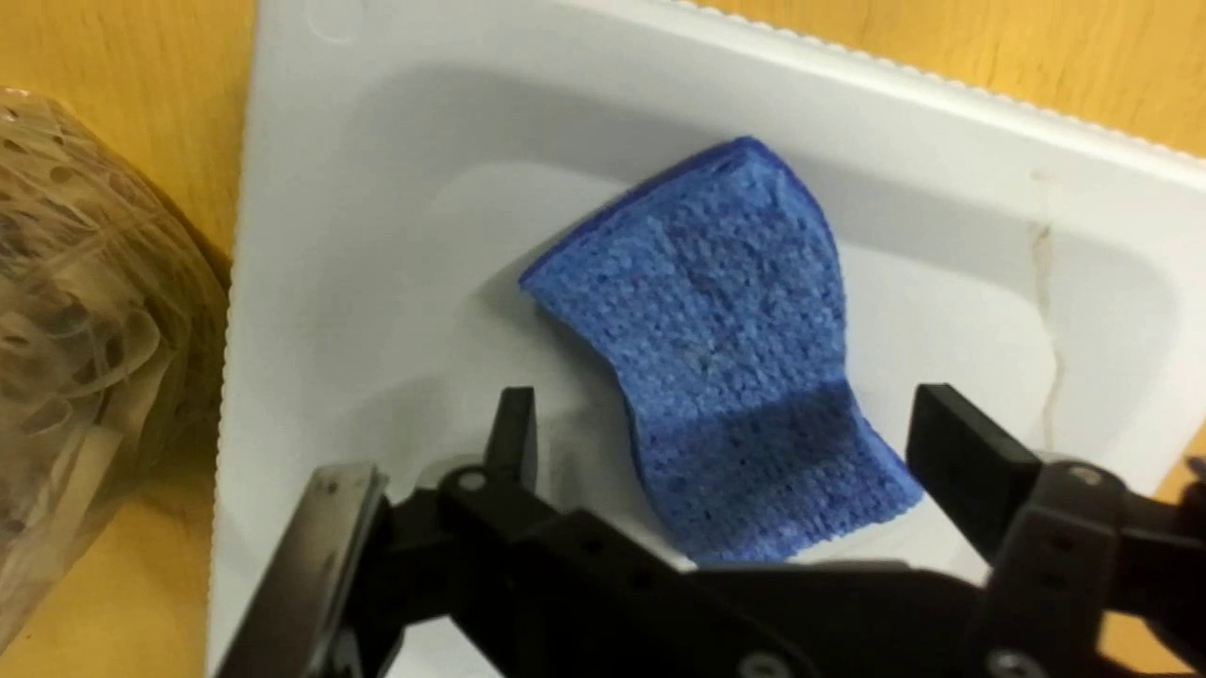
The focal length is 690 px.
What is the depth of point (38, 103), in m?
0.30
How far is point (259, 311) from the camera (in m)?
0.19
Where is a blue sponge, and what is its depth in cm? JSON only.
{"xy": [725, 293], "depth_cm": 16.5}
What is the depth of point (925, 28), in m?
0.29
